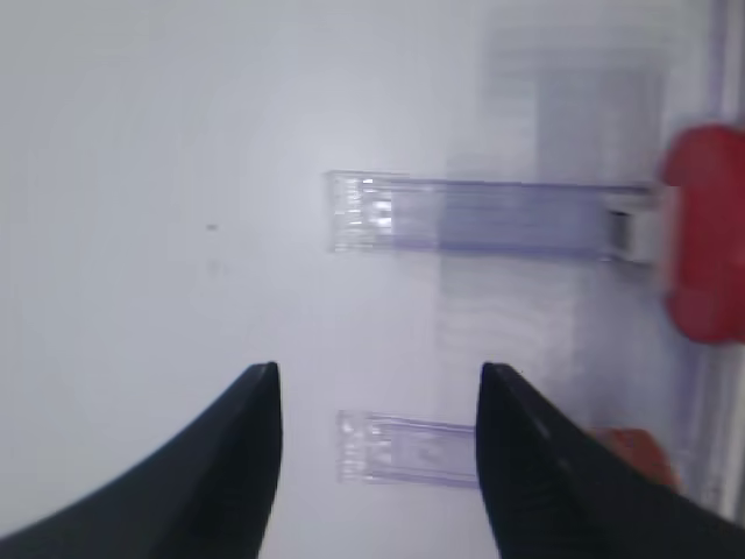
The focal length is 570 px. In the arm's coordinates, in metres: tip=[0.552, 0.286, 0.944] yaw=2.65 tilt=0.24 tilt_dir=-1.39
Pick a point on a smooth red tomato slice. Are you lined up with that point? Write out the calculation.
Smooth red tomato slice: pixel (704, 249)
Spot straight below the gripper: (421, 247)
Gap right in the picture ≈ 0.099 m
Gap up in the picture ≈ 0.014 m
Picture right, in the arm's axes = (cos(yaw), sin(yaw)) = (cos(2.65), sin(2.65)) = (-0.882, 0.472)
Picture up, in the arm's axes = (-sin(yaw), cos(yaw)) = (-0.472, -0.882)
Move = gap right × picture right + gap up × picture up = 0.099 × (-0.882, 0.472) + 0.014 × (-0.472, -0.882) = (-0.094, 0.034) m
Goal = tip + move = (0.552, 0.286) + (-0.094, 0.034) = (0.458, 0.320) m
Distance to move = √((-0.094)² + 0.034²) = 0.100 m
Lined up (within 0.02 m)? 0.100 ≥ 0.02, so no
